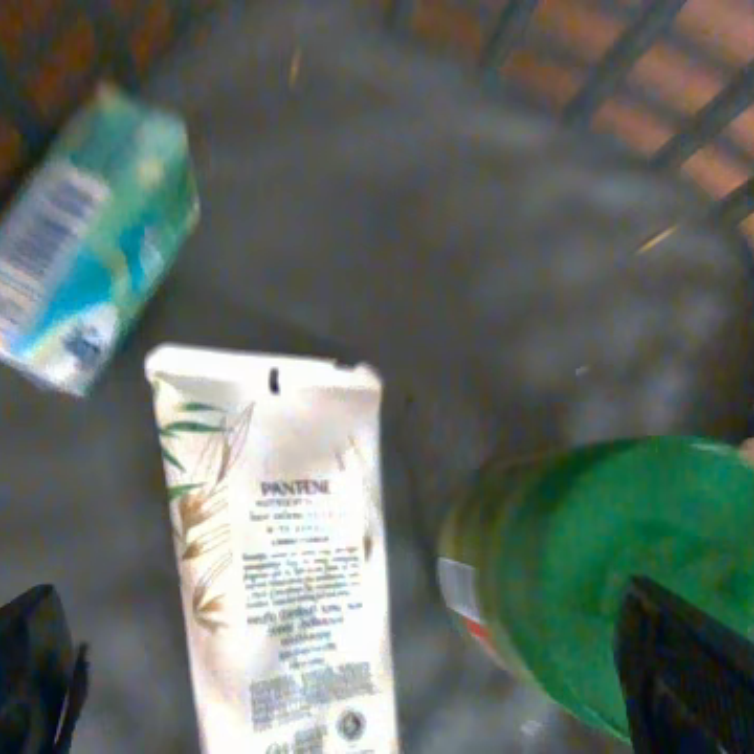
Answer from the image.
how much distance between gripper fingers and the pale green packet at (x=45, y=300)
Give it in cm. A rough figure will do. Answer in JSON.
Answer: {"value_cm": 11}
